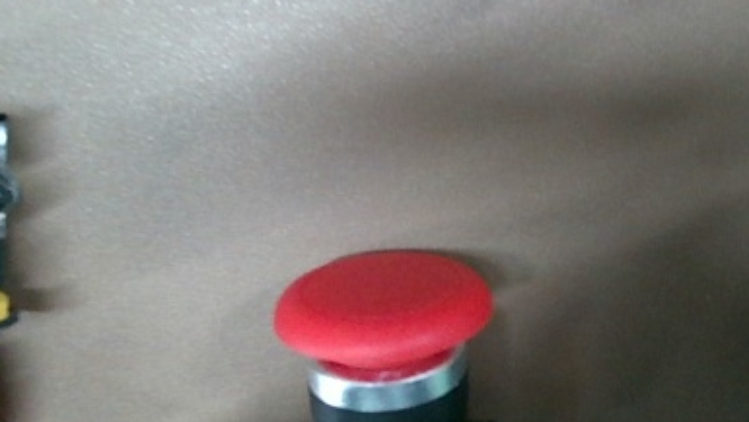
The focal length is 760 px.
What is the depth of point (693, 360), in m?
0.161
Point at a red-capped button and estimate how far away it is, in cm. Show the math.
Pixel: (388, 310)
Opposite edges: (275, 311), (491, 311)
Apparent size = 491 - 275 = 216 px
True size ≈ 3.7 cm
Distance = focal length × true size / apparent size = 760 × 3.7 / 216 = 13.0 cm
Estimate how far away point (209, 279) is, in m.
0.151
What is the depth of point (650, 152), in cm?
15.1
